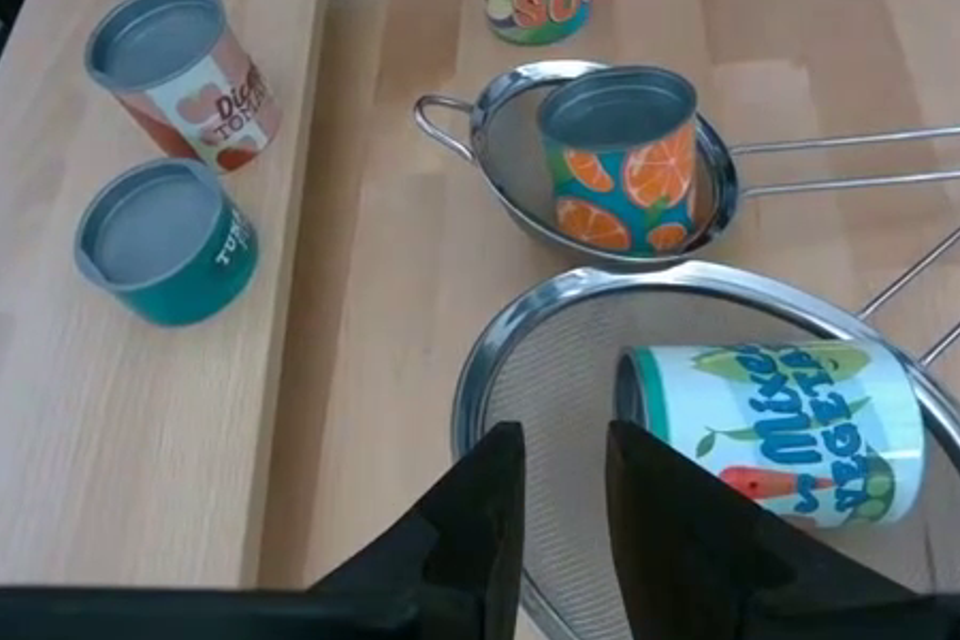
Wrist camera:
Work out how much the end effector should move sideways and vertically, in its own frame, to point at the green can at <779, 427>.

To line the gripper up with the green can at <779, 427> in its own frame, it should move 7.7 cm to the right and 4.7 cm down.

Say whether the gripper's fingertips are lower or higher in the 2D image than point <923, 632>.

The gripper's fingertips are higher in the 2D image.

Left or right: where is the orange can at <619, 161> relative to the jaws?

Right, that's it.

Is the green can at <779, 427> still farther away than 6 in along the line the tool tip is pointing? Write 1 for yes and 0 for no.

0

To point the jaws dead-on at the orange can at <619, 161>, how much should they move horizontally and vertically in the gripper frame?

The sideways and vertical offset from the gripper's axis to the orange can at <619, 161> is 3.6 cm to the right and 2.5 cm up.

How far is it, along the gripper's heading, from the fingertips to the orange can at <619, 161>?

17.5 cm along the approach axis.

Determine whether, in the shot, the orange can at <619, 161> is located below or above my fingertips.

The orange can at <619, 161> appears above the fingertips in the shot.

